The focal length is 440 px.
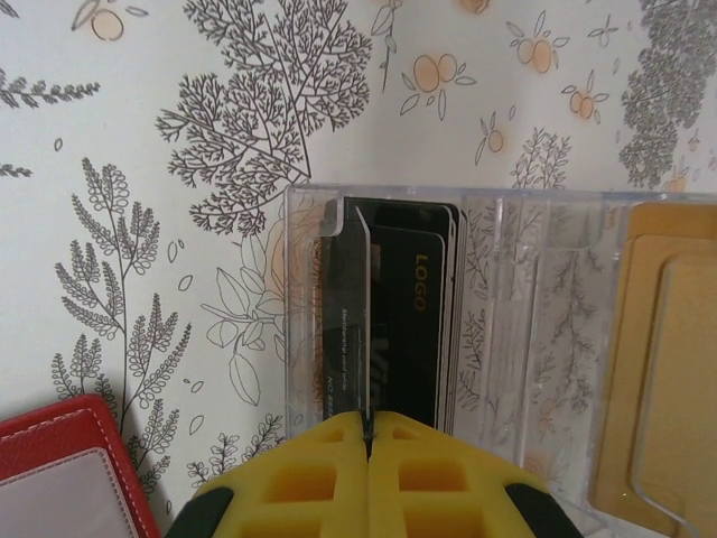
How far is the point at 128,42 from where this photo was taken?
4.56 inches

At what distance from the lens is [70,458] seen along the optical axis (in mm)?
119

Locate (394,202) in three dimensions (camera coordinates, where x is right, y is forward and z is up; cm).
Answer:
(0.9, 12.0, 1.8)

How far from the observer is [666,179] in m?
0.244

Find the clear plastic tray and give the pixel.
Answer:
(527, 314)

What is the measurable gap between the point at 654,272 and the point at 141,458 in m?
0.161

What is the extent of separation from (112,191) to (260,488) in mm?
95

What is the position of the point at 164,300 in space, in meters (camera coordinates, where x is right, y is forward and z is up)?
(-0.060, 0.132, -0.010)

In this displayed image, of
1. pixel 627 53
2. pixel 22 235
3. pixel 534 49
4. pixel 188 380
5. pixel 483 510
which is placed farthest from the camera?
pixel 627 53

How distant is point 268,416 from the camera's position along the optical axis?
155 mm

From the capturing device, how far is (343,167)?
0.496 feet

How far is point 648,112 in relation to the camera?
22.5cm

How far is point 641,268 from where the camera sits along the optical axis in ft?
0.386

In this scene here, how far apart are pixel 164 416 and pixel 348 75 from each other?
12.6 cm

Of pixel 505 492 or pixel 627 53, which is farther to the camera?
pixel 627 53

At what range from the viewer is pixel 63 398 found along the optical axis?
0.124 m

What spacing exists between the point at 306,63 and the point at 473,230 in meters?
0.093
